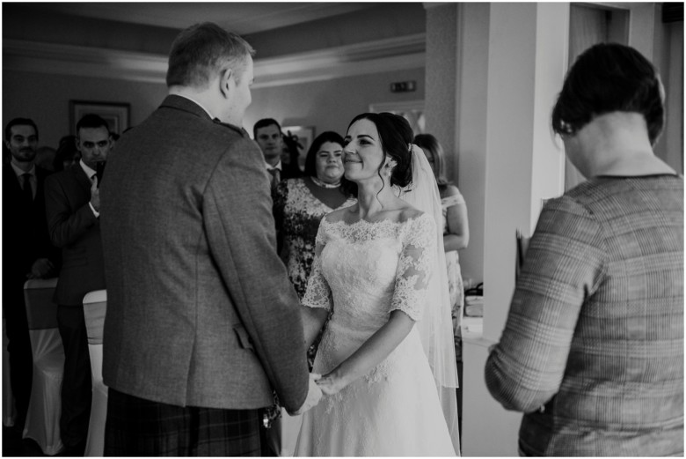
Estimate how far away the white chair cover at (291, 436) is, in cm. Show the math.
Edges: (292, 416), (287, 456)
Actual size ~ 21.0 cm
Size in the image = sqrt((292 - 287)**2 + (456 - 416)**2) = 40 px
Focal length ~ 750 px
Depth = focal length * actual size / size in the image = 750 * 21.0 / 40 = 393.8 cm
